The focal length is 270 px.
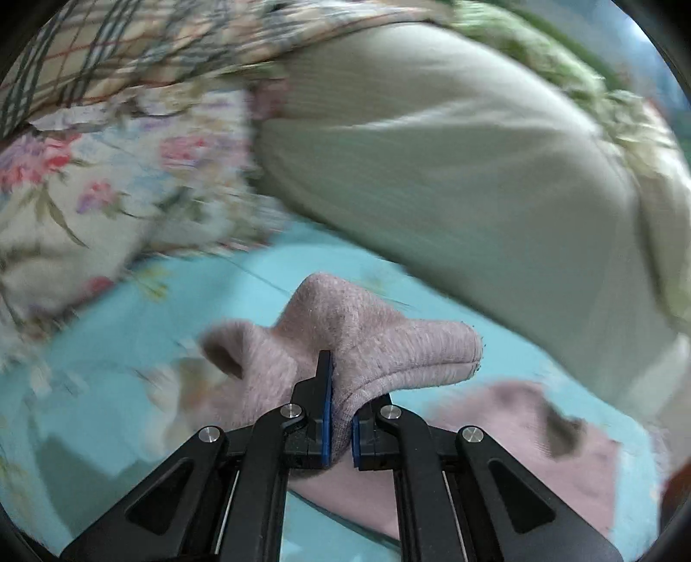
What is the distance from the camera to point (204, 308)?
25.4 centimetres

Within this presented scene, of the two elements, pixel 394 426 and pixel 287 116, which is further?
pixel 287 116

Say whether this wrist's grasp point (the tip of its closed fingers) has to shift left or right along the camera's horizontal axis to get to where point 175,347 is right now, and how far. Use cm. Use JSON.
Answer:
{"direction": "left", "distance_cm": 15.5}

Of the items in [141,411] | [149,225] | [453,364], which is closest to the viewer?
[453,364]

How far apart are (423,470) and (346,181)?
393 millimetres

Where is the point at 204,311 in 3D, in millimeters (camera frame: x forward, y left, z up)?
(252, 142, -22)

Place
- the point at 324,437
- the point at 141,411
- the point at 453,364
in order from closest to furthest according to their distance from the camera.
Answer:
the point at 324,437 < the point at 453,364 < the point at 141,411

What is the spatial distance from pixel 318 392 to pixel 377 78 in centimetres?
36.7

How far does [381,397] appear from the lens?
0.088 meters

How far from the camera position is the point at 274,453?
58mm

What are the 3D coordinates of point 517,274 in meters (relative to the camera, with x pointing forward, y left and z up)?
(0.345, -0.270, 0.025)

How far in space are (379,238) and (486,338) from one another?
0.751ft

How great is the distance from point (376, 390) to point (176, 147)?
0.303 meters

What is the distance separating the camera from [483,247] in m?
0.357

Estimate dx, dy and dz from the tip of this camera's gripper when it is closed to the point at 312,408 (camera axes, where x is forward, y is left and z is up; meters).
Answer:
(-0.052, 0.009, -0.003)

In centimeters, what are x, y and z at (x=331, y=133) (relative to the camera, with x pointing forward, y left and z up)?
(35.2, 1.4, 23.6)

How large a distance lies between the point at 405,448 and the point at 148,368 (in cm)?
22.8

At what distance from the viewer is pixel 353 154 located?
1.179ft

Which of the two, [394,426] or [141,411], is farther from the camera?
[141,411]

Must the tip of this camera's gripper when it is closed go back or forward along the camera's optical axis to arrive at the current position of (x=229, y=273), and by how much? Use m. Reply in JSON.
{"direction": "forward", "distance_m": 0.165}

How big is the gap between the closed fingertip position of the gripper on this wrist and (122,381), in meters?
0.198

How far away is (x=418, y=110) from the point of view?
0.278m

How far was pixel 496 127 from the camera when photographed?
25.0cm

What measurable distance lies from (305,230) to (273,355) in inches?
11.46

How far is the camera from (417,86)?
0.252 metres

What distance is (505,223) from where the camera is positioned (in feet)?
1.072

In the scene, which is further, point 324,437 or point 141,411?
point 141,411
